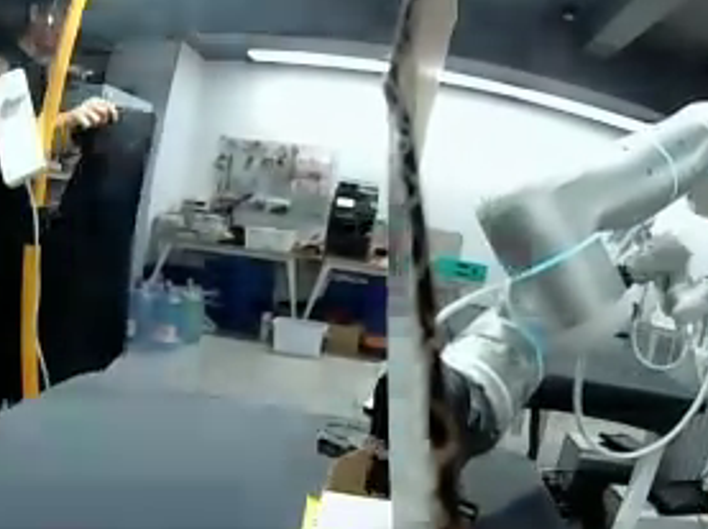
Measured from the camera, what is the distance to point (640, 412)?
1230mm

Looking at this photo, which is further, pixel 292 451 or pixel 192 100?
pixel 192 100

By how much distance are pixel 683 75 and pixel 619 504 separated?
4.324m

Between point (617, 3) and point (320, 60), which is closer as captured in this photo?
point (617, 3)

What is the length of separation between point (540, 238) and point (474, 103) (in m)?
4.690

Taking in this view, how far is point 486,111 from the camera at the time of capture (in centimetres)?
478.8

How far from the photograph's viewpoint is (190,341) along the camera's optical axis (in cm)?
383.4

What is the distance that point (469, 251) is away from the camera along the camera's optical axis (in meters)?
4.753

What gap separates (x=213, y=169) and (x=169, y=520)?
5.008m

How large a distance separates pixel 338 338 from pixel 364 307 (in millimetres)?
403

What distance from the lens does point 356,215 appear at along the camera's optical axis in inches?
176.91

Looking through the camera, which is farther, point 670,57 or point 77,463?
point 670,57

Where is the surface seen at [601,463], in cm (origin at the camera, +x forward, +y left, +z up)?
(187.1, -98.3, -76.3)

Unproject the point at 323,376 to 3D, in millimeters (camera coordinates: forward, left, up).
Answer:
(3570, 210, -748)

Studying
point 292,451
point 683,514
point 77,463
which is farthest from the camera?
point 683,514

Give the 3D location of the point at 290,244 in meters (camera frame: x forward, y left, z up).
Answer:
(4.556, 0.537, 0.182)

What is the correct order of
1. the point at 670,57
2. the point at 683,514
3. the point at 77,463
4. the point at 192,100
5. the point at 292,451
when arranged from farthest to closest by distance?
the point at 192,100, the point at 670,57, the point at 683,514, the point at 292,451, the point at 77,463

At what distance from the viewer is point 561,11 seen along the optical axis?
405.7cm

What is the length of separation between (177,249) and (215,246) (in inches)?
16.40

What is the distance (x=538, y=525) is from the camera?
18.58 inches

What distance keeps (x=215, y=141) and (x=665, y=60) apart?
4.292 m

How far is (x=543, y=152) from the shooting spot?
471.7 centimetres

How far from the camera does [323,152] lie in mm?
5001
